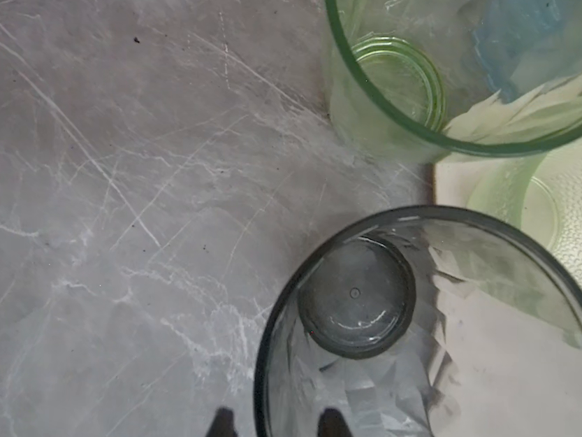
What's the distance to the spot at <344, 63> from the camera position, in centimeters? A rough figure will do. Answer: Roughly 11 cm from the viewpoint.
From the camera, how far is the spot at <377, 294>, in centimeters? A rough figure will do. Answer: Around 25 cm.
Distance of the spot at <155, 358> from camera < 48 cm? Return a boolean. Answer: True
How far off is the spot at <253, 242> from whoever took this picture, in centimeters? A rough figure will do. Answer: Maybe 25 cm.
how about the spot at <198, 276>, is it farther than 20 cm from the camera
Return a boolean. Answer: True
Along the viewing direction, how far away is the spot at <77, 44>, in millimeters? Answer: 248 mm from the camera.
